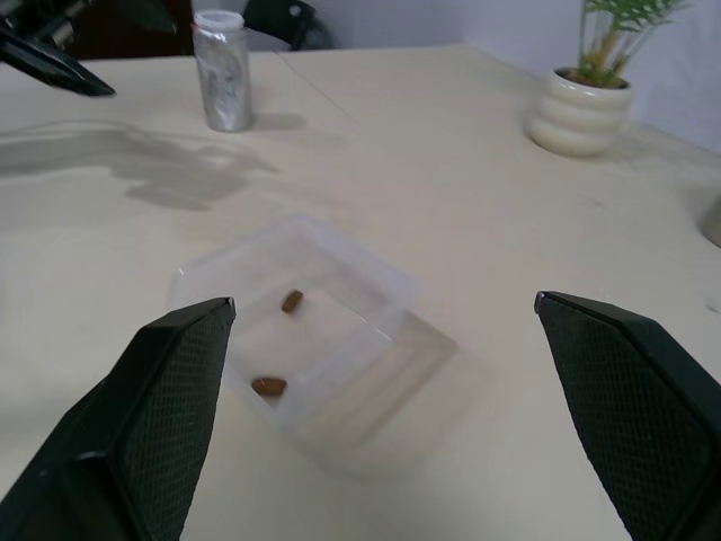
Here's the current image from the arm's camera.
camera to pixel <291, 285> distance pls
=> ~12.5 inches
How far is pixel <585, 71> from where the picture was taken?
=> ~21.2 inches
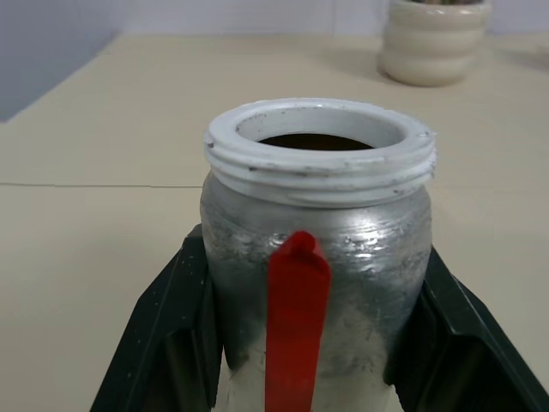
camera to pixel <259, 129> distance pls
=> ~2.9 inches
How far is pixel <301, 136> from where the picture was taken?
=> ~3.0 inches
